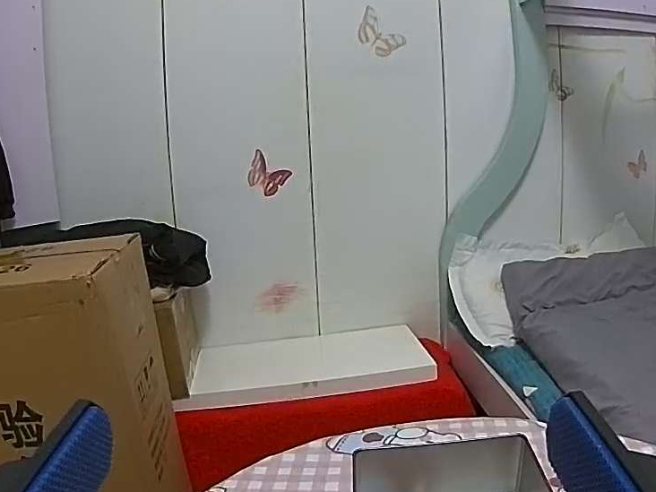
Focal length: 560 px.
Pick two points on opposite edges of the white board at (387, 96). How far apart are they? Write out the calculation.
True span ≈ 38.4 cm
Endpoints: (310, 99), (443, 94)
Span in pixels = √((443 - 310)² + (99 - 94)²) = 133 px
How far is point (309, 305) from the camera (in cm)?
162.7
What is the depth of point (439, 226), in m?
1.623
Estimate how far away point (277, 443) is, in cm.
130.1
